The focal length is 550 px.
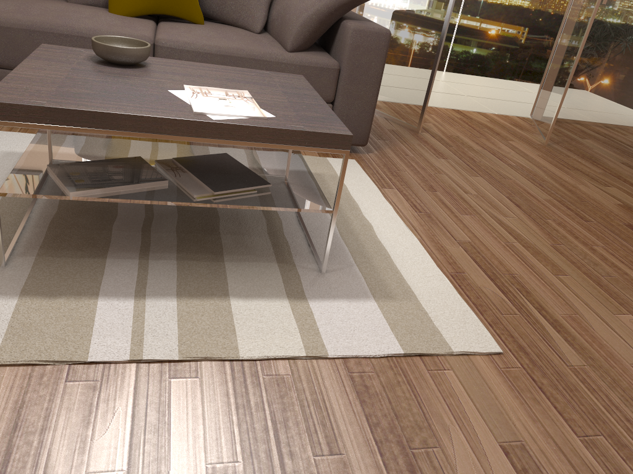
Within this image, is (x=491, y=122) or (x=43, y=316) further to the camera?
(x=491, y=122)

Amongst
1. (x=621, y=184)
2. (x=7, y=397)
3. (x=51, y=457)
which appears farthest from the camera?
(x=621, y=184)

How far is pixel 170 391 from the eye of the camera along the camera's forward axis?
4.74 ft

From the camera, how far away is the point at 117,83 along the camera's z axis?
1.91m

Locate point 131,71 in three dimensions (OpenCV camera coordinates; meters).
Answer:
(-0.70, -0.63, 2.09)

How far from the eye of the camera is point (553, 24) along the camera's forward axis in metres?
8.02

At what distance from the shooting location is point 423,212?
2.80 m

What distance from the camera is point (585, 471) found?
144 centimetres

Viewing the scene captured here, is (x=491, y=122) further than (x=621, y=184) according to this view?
Yes

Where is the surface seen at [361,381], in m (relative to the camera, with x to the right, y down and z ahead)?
(0.13, 0.42, 1.60)

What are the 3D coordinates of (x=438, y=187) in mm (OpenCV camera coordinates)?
(701, -282, 3149)

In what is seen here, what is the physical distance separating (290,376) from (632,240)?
2256 mm

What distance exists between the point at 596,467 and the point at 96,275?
5.25 ft

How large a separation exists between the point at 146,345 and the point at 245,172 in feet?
2.63

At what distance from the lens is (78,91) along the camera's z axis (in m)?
1.76

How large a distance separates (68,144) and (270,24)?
166 centimetres

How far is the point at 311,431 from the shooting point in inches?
55.3

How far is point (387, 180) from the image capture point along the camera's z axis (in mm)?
3119

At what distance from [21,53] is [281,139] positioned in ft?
5.75

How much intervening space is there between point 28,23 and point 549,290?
8.94 feet

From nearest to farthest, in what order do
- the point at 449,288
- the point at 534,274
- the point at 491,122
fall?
1. the point at 449,288
2. the point at 534,274
3. the point at 491,122

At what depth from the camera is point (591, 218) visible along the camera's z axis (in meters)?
3.12

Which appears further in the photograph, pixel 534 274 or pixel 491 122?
pixel 491 122
